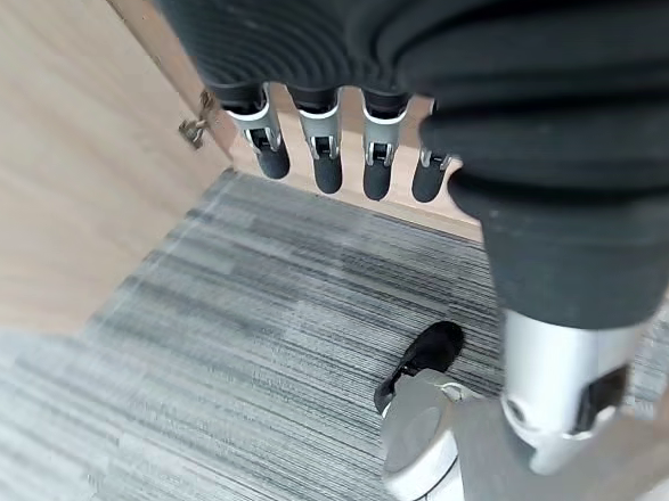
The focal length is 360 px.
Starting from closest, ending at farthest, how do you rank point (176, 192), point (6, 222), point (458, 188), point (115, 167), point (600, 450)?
point (458, 188) < point (600, 450) < point (6, 222) < point (115, 167) < point (176, 192)

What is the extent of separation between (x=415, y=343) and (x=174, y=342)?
16.68 inches

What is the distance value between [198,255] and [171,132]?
227mm

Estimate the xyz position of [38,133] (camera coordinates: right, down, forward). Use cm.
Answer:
(-33.0, -12.9, 42.6)

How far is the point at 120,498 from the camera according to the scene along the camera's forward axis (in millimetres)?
575

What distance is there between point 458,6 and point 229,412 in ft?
2.136

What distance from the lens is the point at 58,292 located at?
1.852 feet

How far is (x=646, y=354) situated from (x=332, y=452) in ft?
1.658

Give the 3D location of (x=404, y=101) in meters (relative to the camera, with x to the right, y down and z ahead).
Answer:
(0.027, -0.056, 0.140)

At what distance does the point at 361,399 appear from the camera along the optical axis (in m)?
0.564

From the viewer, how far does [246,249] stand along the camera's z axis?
68.4 centimetres

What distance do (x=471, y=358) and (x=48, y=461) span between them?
738mm

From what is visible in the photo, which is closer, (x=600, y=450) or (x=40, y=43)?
(x=600, y=450)

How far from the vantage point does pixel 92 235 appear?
0.557 m

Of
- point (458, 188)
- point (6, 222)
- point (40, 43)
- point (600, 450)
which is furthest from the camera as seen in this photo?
point (6, 222)

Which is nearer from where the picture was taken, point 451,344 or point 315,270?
point 451,344

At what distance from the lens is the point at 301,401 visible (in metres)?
0.579

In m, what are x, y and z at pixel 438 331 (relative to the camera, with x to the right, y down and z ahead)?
(0.167, 0.130, 0.559)

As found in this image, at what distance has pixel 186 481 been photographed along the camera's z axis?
22.34 inches

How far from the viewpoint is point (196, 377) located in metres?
0.620

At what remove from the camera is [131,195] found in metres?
0.572

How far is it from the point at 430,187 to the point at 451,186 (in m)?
0.106

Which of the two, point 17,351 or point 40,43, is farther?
point 17,351
